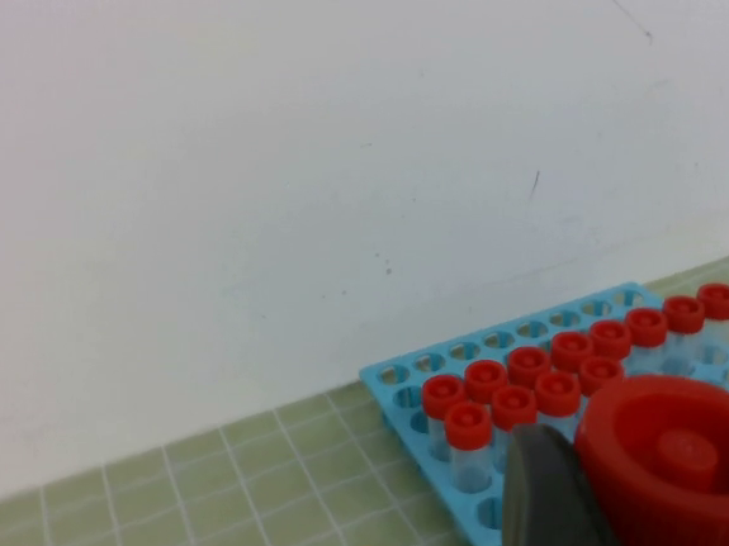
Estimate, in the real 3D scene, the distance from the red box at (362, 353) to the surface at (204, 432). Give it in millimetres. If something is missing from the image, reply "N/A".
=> N/A
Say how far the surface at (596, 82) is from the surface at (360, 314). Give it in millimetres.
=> approximately 283mm
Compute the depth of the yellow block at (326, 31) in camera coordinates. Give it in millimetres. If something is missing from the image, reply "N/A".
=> N/A
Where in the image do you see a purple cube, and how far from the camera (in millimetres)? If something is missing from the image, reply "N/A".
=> N/A
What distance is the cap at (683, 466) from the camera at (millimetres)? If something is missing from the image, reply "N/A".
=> approximately 103mm
